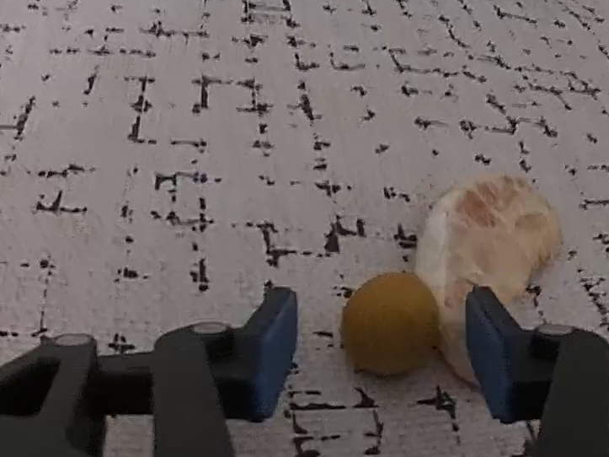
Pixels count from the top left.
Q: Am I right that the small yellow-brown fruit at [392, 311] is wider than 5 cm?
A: No.
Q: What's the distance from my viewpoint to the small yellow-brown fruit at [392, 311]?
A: 15.9 cm.
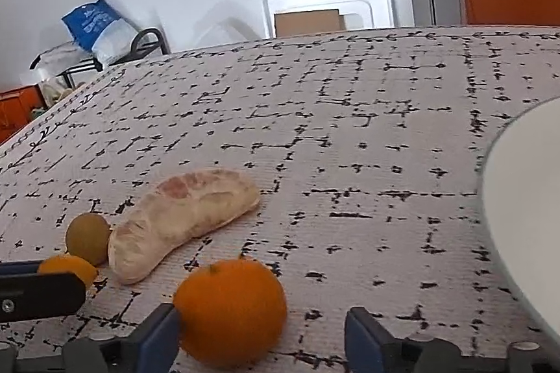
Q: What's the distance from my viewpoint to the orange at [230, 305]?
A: 14.7 cm.
